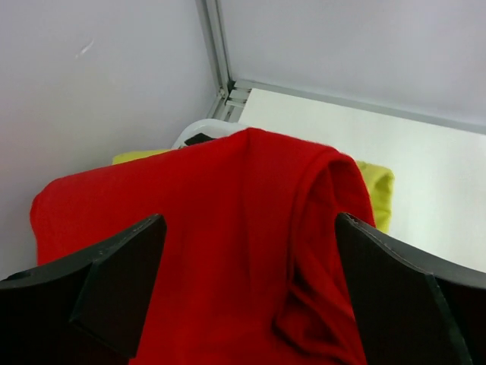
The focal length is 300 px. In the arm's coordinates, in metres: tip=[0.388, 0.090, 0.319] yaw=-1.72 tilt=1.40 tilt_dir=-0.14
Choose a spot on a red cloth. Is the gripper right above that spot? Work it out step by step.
Red cloth: at (250, 290)
Going straight down, the gripper lands at: (249, 226)
Error right in the image: about -0.001 m
Error up in the image: about -0.028 m
Image right, in the arm's axes = (cos(yaw), sin(yaw)) = (cos(-1.72), sin(-1.72)) = (-0.149, -0.989)
Image up, in the arm's axes = (-sin(yaw), cos(yaw)) = (0.989, -0.149)
Move = error right * image right + error up * image up = -0.001 * (-0.149, -0.989) + (-0.028) * (0.989, -0.149) = (-0.028, 0.005) m
Goal = tip + move = (0.388, 0.090) + (-0.028, 0.005) = (0.360, 0.095) m
Distance to move = sqrt((-0.028)^2 + 0.005^2) = 0.028 m
Lined up (within 0.02 m)? 0.028 >= 0.02, so no
